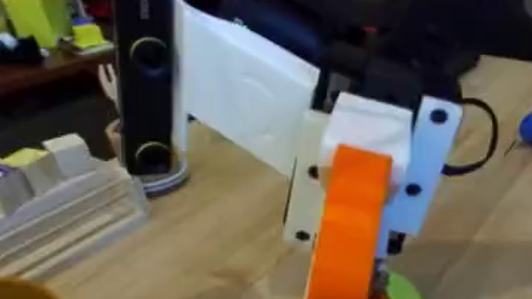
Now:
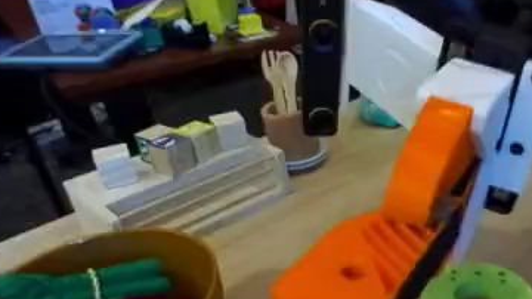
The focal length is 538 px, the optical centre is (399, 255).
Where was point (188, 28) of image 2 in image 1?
[12, 43]
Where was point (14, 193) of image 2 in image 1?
out of view
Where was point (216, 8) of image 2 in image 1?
[44, 19]
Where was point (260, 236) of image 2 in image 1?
[121, 268]
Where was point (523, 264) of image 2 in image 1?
[405, 263]
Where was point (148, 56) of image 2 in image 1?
out of view
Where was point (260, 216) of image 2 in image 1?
[119, 247]
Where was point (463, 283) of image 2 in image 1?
hidden
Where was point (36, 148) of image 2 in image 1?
out of view
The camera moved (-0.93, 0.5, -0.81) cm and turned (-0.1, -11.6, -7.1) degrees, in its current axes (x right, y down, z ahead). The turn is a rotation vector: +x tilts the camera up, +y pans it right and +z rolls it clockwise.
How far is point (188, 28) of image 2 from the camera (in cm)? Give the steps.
Same point in image 1: (12, 43)
Lens distortion: small
With the camera's turn undone = (12, 43) rotated by (0.1, 11.6, 7.1) degrees = (182, 29)
Disparity in x = 182 − 188 = -6 px, too small to triangulate
Estimated depth ≈ 142.9 cm
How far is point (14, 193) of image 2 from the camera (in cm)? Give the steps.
Same point in image 1: out of view, so can't triangulate
Estimated depth ≈ 244.7 cm
